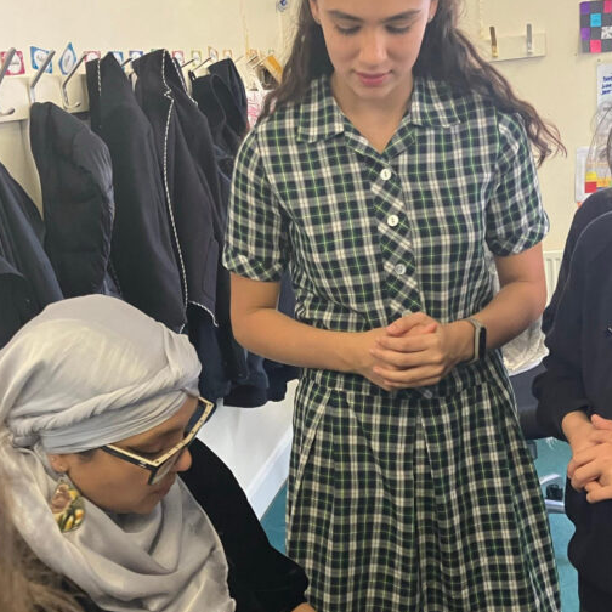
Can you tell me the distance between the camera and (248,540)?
4.02 ft

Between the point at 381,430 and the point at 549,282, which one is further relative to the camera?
the point at 549,282

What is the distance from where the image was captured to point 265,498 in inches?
125

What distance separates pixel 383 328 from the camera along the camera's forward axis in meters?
1.27

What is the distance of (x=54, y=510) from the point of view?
0.99 meters

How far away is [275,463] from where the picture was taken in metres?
3.25

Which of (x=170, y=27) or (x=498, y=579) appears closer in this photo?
(x=498, y=579)

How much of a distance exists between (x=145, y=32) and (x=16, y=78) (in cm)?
67

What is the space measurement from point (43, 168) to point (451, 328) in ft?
3.23

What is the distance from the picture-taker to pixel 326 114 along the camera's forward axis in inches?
52.2

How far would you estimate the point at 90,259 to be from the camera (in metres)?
1.74

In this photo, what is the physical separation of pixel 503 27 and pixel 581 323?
258cm

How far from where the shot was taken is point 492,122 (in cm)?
132

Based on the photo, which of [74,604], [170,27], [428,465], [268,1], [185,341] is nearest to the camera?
[74,604]

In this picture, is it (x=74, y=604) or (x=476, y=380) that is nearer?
(x=74, y=604)

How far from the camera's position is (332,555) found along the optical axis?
1344 millimetres

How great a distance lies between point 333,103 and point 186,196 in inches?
34.2

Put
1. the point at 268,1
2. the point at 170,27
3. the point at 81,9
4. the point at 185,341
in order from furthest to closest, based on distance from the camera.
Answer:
the point at 268,1
the point at 170,27
the point at 81,9
the point at 185,341

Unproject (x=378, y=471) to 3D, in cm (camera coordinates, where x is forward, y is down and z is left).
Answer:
(133, 27, -12)

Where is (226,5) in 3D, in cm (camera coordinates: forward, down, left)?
(297, -104, 28)

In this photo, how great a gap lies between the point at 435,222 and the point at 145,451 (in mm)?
568

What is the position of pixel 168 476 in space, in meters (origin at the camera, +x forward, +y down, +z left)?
(1.07, 0.22, 0.18)

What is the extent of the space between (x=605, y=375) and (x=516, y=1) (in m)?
2.70
